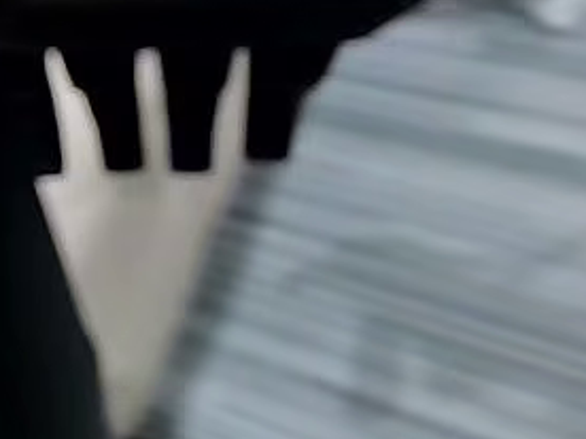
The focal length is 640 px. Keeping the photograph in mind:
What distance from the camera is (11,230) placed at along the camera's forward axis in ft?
0.205

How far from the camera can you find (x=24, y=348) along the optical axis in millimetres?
66

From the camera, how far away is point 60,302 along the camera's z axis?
72 mm

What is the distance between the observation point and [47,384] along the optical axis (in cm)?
7.0

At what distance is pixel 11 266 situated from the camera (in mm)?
63

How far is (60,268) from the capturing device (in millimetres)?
73

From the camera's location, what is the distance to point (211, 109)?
0.149 metres

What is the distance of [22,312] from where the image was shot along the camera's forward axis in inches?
2.57
